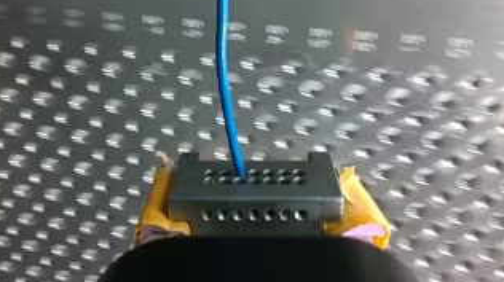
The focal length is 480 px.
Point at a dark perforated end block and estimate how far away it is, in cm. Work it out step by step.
Location: (278, 201)
Edges: (171, 194), (340, 194)
Size in the image = 340 − 171 = 169 px
Physical size ≈ 4.0 cm
Distance from the camera = focal length × physical size / size in the image = 480 × 4.0 / 169 = 11.4 cm
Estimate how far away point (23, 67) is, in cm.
25.0
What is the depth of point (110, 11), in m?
0.231
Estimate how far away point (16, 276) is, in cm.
31.0
